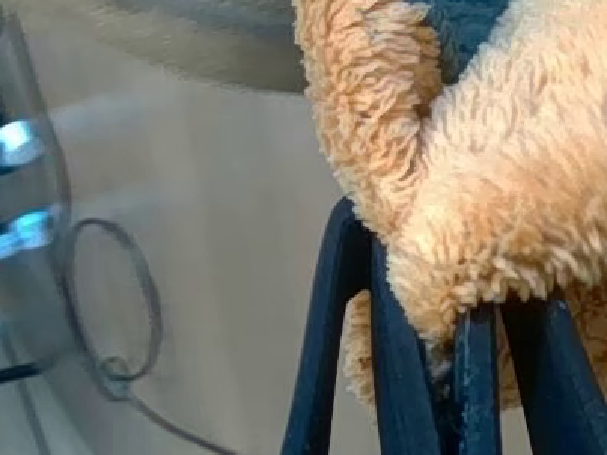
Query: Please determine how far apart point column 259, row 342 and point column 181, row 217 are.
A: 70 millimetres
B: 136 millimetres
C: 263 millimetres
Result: B
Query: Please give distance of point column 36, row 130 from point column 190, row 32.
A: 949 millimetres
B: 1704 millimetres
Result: A
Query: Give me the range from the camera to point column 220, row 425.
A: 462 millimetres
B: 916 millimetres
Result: B
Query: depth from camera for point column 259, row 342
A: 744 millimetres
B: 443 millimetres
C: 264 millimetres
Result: A
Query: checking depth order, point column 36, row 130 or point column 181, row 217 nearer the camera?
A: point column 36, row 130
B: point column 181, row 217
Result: B
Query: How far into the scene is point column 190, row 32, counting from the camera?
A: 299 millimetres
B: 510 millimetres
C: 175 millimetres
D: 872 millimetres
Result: A
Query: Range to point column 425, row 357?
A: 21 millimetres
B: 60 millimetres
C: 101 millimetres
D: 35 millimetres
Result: C
